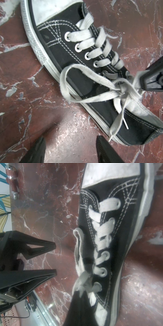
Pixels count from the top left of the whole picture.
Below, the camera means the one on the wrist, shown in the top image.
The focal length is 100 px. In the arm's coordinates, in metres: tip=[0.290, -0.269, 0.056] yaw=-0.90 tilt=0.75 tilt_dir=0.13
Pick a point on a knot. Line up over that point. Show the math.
Knot: pixel (122, 89)
Spot straight below the gripper: (57, 129)
Gap right in the picture ≈ 0.060 m
Gap up in the picture ≈ 0.048 m
Picture right, in the arm's axes = (cos(yaw), sin(yaw)) = (cos(-0.90), sin(-0.90)) = (0.622, -0.783)
Picture up, in the arm's axes = (-sin(yaw), cos(yaw)) = (0.783, 0.622)
Move = gap right × picture right + gap up × picture up = 0.060 × (0.622, -0.783) + 0.048 × (0.783, 0.622) = (0.075, -0.017) m
Target = tip + move = (0.290, -0.269) + (0.075, -0.017) = (0.365, -0.286) m
Distance to move = √(0.075² + (-0.017)²) = 0.077 m
Lined up to begin with (within 0.02 m)? 0.077 ≥ 0.02, so no
